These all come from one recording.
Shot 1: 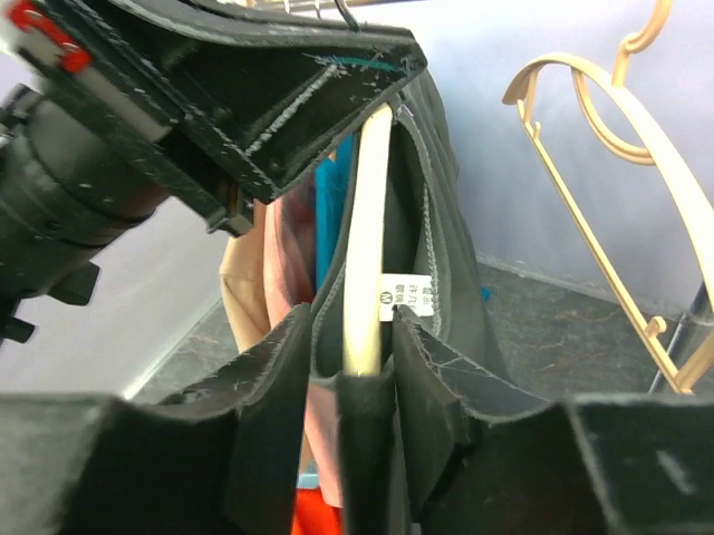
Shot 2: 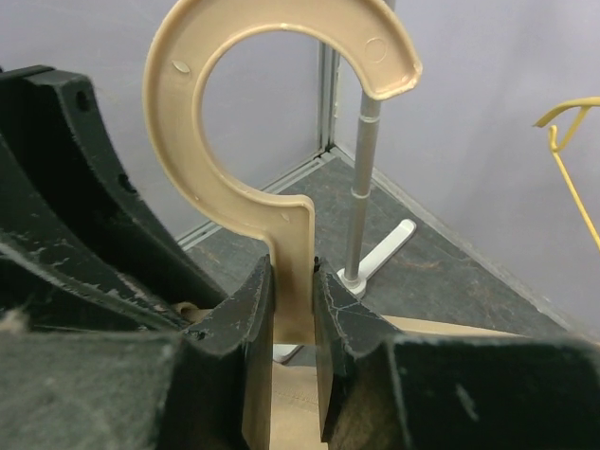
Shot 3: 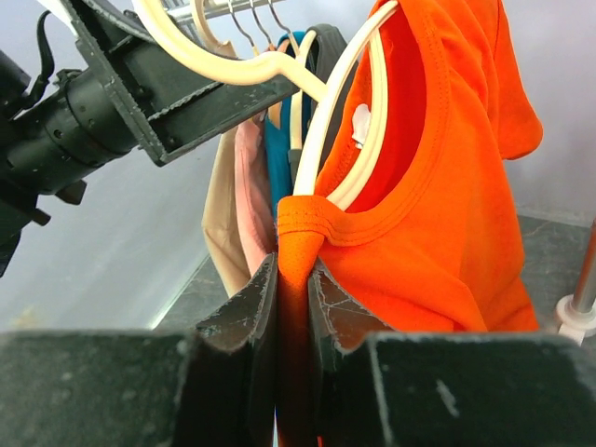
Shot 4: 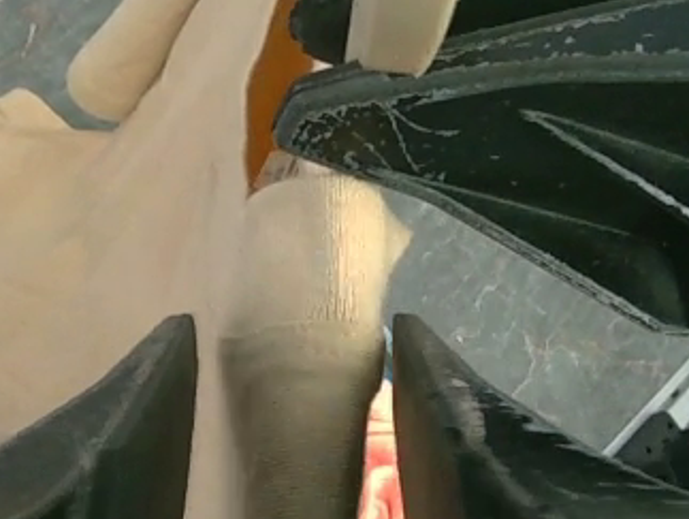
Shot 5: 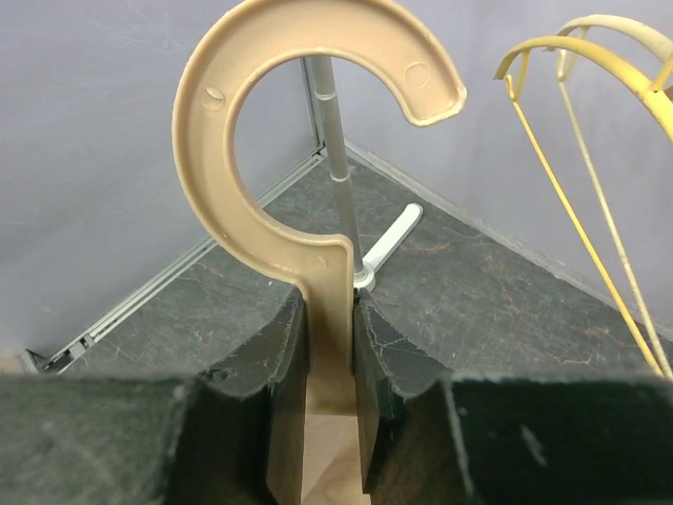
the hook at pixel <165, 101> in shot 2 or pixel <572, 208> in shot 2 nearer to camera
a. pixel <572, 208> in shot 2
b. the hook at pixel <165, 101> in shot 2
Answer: b.
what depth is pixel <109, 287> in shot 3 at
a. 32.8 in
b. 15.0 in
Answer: a.
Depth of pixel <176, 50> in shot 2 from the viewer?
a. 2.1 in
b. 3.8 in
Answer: b.
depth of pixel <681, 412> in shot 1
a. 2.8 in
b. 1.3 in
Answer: b.
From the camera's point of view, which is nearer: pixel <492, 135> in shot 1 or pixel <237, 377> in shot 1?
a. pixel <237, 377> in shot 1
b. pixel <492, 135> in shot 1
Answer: a.
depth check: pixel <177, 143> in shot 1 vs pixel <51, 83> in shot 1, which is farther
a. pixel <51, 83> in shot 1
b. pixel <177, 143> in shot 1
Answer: b.
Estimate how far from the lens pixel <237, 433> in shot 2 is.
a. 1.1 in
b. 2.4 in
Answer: b.
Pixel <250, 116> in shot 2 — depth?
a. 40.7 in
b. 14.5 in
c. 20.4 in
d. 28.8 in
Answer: d.
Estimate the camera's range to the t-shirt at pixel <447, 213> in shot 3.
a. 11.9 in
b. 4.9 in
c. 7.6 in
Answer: c.
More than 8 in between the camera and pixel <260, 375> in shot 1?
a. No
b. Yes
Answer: a.
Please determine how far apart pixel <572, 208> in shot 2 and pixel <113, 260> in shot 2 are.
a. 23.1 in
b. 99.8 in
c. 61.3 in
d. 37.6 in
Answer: a.
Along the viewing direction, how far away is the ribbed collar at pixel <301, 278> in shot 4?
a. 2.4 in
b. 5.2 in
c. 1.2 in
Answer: b.
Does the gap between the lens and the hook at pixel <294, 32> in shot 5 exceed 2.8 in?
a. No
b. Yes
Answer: b.
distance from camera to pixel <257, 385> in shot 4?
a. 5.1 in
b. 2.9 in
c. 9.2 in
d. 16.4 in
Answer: a.
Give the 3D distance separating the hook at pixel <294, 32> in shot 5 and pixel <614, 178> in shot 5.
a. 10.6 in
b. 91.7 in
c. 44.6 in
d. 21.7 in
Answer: d.
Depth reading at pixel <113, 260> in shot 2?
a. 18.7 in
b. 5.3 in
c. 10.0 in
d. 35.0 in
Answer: b.
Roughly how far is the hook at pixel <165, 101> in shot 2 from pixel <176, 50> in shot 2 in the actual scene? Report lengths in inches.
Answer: 0.6 in
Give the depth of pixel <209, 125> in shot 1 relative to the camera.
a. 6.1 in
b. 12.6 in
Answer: a.
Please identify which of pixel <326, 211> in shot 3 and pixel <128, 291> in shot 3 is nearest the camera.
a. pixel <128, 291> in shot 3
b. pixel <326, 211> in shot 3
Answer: b.
